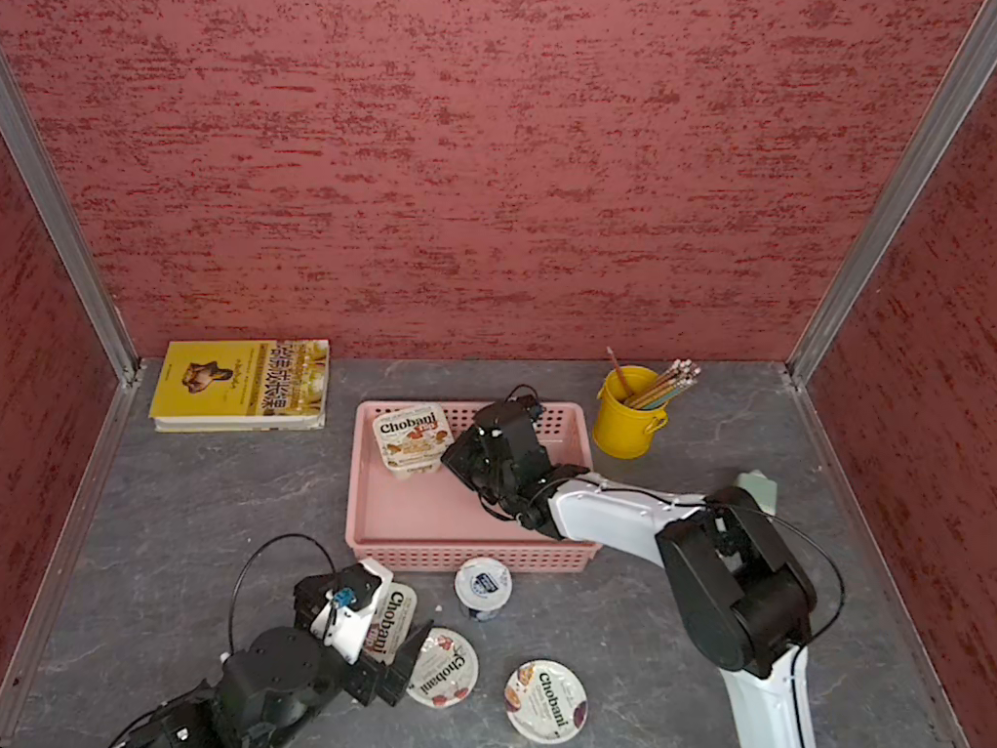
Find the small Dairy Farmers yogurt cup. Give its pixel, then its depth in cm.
(483, 584), 90.5 cm
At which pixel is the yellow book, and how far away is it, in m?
(199, 386), 1.150 m
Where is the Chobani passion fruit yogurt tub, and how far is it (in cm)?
(546, 700), 81.6 cm
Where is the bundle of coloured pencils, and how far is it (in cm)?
(679, 376), 99.2 cm
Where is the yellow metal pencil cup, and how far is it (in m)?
(623, 430), 1.061 m
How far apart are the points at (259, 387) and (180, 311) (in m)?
0.201
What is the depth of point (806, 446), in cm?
114.5
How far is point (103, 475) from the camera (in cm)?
112.4
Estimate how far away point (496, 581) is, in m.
0.905
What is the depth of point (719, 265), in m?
1.111
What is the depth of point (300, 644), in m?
0.571
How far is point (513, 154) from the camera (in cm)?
96.2
